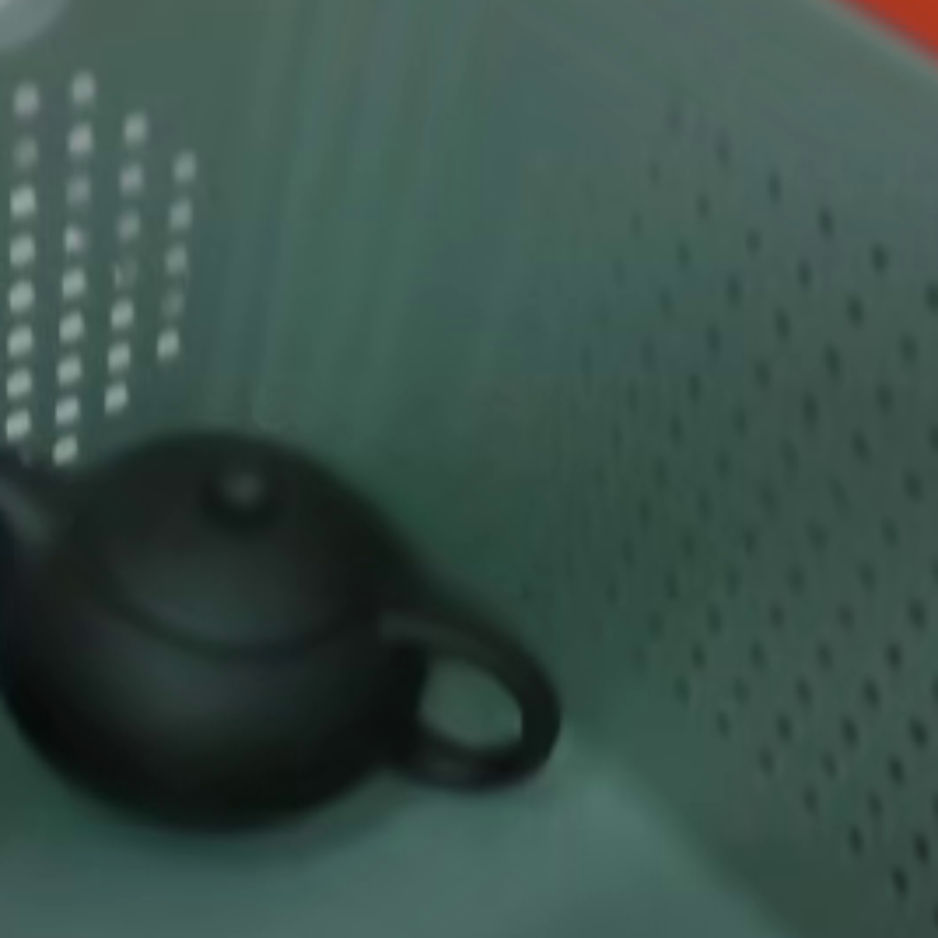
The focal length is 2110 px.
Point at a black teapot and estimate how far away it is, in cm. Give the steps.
Location: (215, 638)
Edge pixels: (242, 437), (291, 809)
Span in the image = sqrt((291 - 242)^2 + (809 - 437)^2) = 375 px
Actual span: about 7.1 cm
Distance from the camera = focal length * actual span / span in the image = 2110 * 7.1 / 375 = 39.9 cm
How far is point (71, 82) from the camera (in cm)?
34.9
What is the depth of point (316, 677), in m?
0.375
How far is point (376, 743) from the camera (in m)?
0.386
